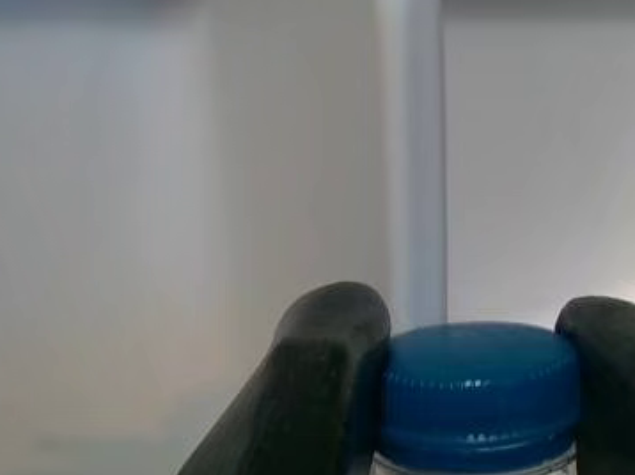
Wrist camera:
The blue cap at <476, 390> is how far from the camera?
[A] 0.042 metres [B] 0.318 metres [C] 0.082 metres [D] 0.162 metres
C
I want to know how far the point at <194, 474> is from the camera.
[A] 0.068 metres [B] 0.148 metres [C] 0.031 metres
A
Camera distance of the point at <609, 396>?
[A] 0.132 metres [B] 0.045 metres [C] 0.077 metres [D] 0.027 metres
C
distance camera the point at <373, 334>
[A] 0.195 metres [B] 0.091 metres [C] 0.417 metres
B
